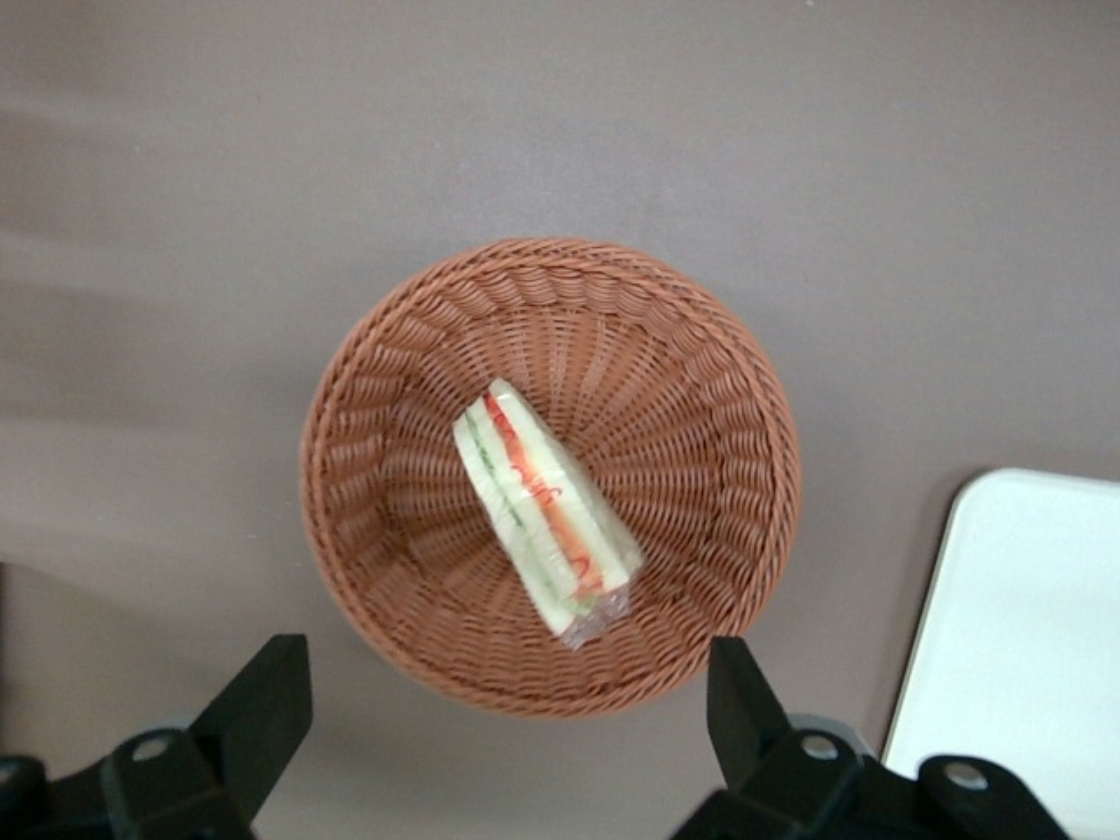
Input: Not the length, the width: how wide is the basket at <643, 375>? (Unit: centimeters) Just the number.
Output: 28.9
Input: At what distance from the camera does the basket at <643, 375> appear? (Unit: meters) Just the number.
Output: 0.423
